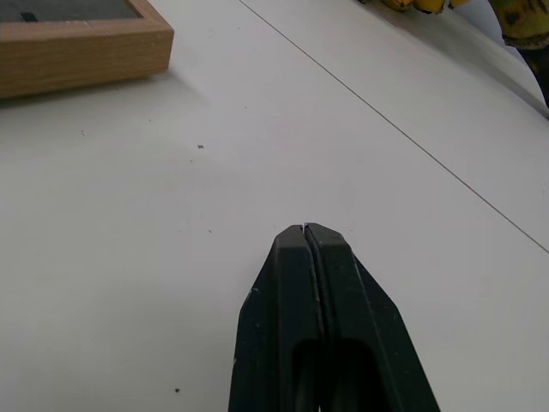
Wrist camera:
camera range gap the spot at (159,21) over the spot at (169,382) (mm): 58
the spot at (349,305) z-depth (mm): 61
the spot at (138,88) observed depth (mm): 161
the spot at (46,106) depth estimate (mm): 138
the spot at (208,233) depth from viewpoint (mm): 129
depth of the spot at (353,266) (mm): 69
